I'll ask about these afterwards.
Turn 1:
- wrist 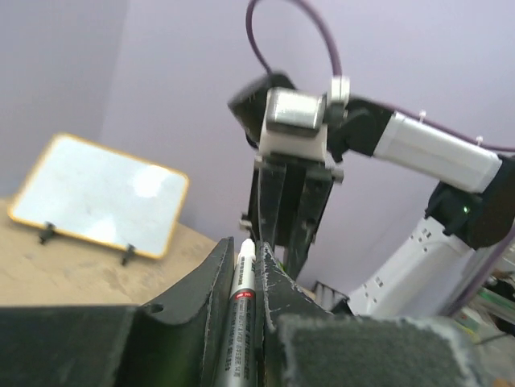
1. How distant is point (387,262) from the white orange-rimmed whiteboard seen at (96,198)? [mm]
576
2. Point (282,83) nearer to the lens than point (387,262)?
Yes.
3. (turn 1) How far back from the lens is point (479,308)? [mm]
1052
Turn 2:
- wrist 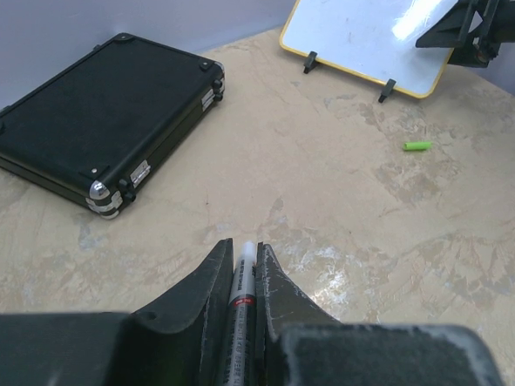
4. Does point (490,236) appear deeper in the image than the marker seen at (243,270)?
Yes.
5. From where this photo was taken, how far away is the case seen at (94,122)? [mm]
443
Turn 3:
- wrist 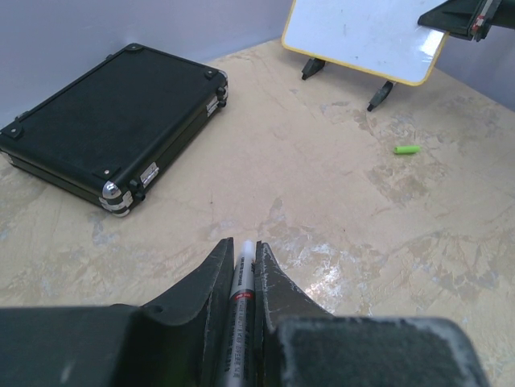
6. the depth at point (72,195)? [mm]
437
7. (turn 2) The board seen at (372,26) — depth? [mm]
607
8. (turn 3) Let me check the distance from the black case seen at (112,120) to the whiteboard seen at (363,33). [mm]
458
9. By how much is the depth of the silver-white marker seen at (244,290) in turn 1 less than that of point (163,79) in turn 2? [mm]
398
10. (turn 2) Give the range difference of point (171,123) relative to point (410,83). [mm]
-121
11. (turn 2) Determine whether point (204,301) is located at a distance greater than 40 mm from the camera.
Yes.
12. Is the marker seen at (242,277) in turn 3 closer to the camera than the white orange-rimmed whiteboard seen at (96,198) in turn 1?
Yes.
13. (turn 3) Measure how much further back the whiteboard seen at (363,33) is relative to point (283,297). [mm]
487
